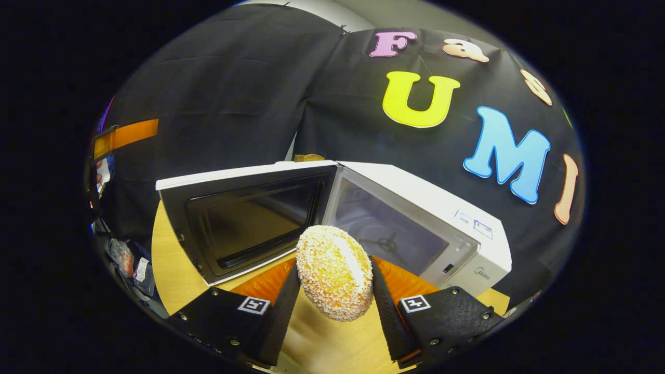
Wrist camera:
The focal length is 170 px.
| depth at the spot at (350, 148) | 0.779 meters |
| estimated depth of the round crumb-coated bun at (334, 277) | 0.103 meters |
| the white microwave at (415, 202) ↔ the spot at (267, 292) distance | 0.245 meters |
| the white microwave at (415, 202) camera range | 0.245 meters |
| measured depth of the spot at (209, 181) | 0.155 meters |
